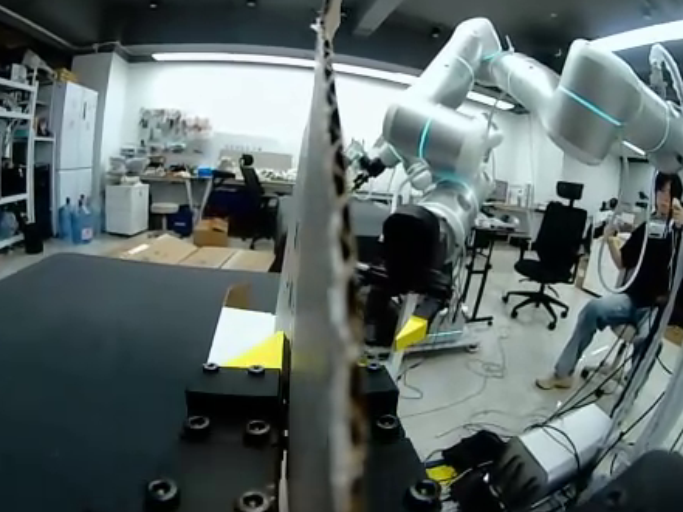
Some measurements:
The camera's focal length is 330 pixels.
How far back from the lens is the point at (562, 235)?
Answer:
249.4 cm
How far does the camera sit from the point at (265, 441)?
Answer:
6.7 cm
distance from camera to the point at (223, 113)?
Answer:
432.9 cm
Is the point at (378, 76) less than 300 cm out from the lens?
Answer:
no
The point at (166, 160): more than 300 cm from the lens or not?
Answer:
yes
